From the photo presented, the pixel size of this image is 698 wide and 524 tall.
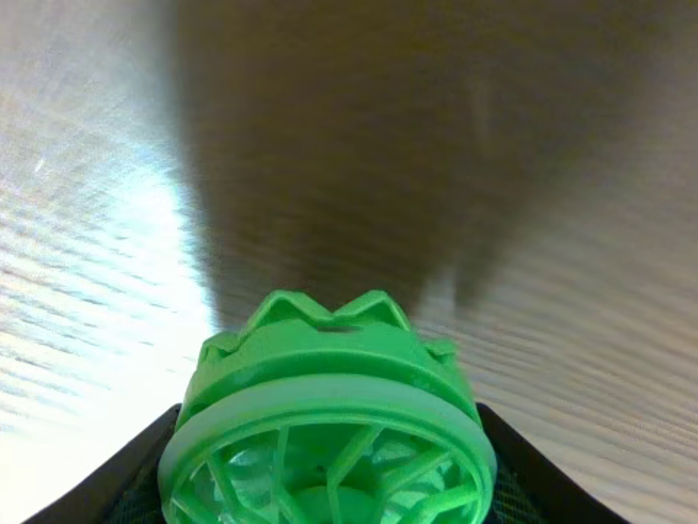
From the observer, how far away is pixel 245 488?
71 millimetres

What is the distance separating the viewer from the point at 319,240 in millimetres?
99

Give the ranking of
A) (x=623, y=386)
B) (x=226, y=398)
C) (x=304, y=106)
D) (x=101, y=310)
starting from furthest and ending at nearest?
(x=623, y=386) > (x=101, y=310) > (x=304, y=106) > (x=226, y=398)

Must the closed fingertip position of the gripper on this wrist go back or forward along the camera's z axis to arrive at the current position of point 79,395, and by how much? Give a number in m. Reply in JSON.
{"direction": "forward", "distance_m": 0.024}

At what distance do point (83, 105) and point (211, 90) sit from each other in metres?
0.02

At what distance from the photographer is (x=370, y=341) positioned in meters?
0.07

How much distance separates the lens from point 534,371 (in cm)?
12.3

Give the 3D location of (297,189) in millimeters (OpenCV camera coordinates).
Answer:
(-10, -14, 93)

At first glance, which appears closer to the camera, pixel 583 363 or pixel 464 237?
pixel 464 237

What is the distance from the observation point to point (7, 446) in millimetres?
128

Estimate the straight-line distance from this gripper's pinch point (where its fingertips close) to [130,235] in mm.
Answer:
55

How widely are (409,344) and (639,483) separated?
0.12m

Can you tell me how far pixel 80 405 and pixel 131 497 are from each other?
70 millimetres

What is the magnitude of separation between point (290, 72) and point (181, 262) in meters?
0.05

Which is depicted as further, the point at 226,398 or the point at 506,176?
the point at 506,176

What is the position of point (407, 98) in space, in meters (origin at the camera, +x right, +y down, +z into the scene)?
(0.010, -0.029, 0.085)

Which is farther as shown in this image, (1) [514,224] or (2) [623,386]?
(2) [623,386]

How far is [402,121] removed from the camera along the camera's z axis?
8.7cm

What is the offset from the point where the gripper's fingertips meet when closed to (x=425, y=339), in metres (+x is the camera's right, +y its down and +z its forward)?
(0.025, -0.015, 0.019)

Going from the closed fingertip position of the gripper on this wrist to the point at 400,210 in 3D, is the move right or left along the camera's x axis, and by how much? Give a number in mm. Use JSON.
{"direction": "right", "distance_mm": 17}

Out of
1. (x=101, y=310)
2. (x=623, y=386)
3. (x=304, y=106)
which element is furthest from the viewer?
(x=623, y=386)

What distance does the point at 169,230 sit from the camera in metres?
0.10

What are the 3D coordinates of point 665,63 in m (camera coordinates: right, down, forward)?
(0.055, -0.035, 0.085)

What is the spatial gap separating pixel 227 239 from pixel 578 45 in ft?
0.24

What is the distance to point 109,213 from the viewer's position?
9.3cm

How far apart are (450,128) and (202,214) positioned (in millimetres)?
51

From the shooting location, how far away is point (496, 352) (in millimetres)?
118
